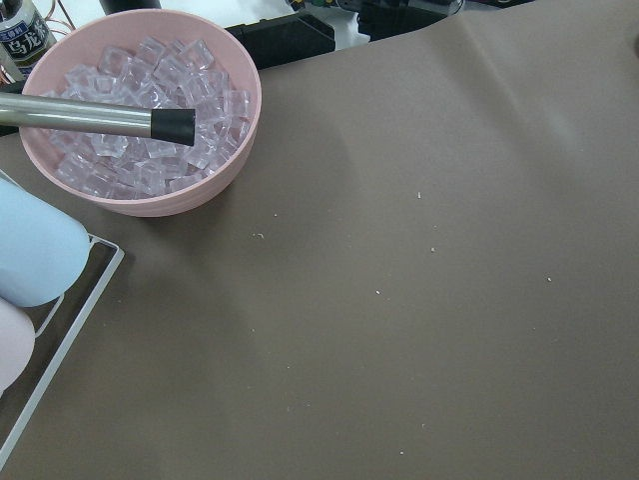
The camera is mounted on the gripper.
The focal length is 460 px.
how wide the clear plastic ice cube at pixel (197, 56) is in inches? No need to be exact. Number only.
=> 1
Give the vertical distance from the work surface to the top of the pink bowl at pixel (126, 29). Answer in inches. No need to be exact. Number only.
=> 4
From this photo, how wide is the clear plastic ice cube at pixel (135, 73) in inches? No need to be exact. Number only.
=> 1
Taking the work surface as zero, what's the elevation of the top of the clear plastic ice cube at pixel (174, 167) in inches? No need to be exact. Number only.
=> 2
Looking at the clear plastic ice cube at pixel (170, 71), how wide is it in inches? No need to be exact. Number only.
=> 1
